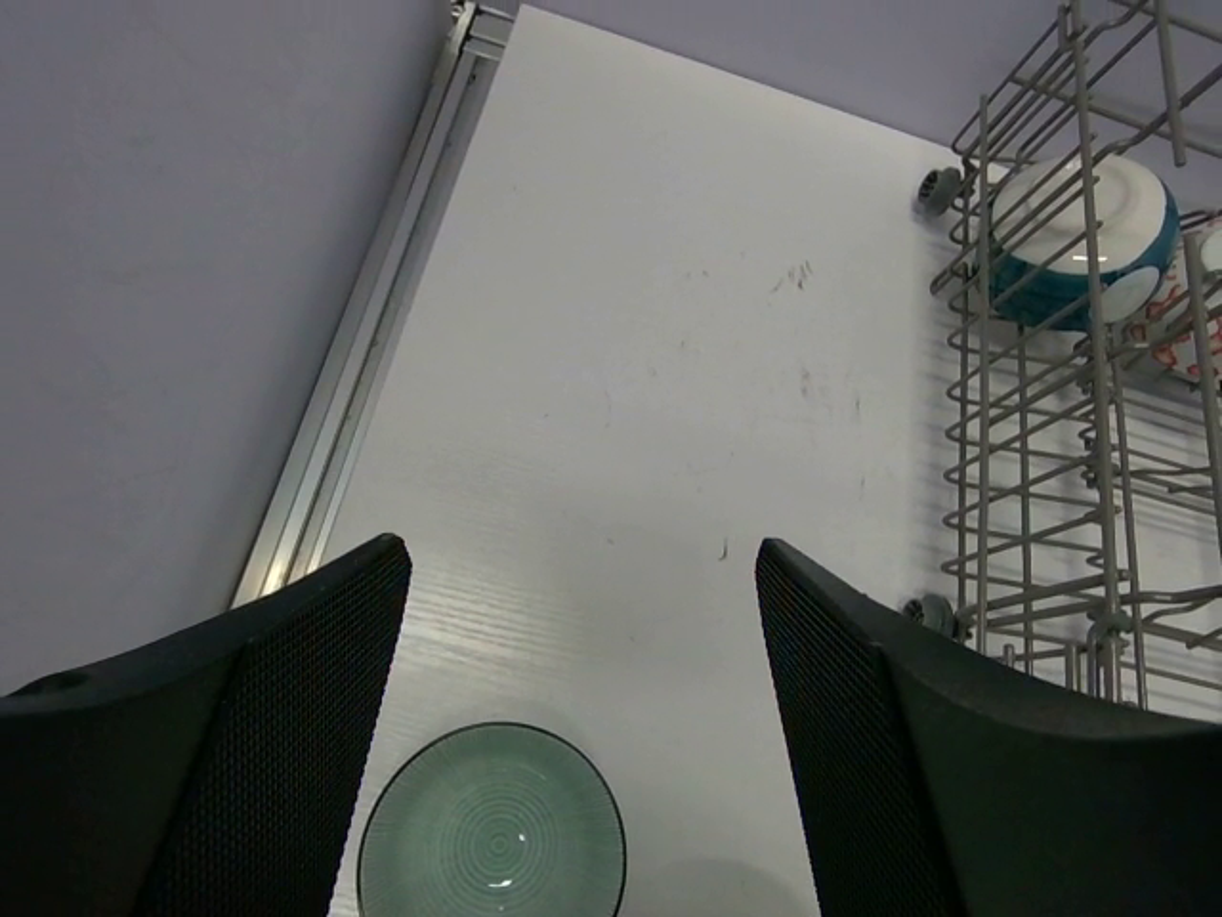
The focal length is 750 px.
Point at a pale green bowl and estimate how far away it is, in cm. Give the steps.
Location: (499, 822)
Endpoints: (371, 819), (619, 819)
Apparent size = 619 - 371 = 248 px
Physical size ≈ 10.7 cm
Distance = focal length · physical size / apparent size = 750 · 10.7 / 248 = 32.4 cm
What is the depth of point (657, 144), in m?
0.55
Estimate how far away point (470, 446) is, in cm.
43.9
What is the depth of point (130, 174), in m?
0.23
